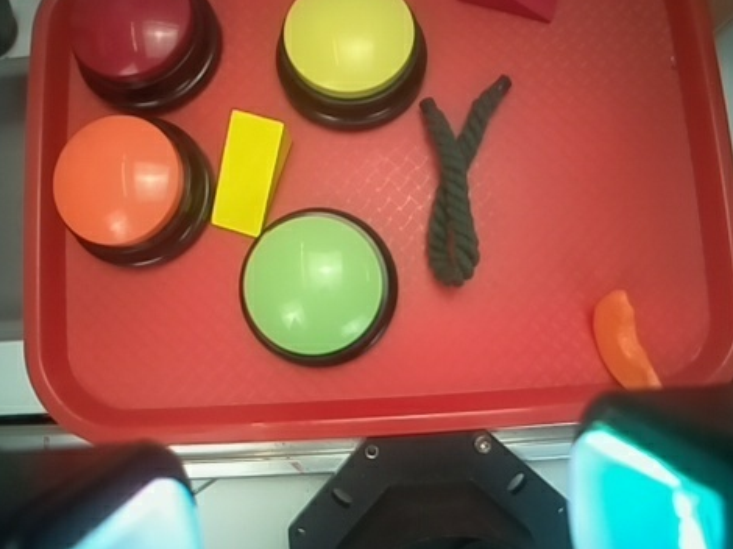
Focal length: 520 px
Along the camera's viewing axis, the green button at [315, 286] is 10.5 inches out.
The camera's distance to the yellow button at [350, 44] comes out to 11.0 inches.
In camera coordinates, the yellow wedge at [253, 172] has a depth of 11.5 inches.
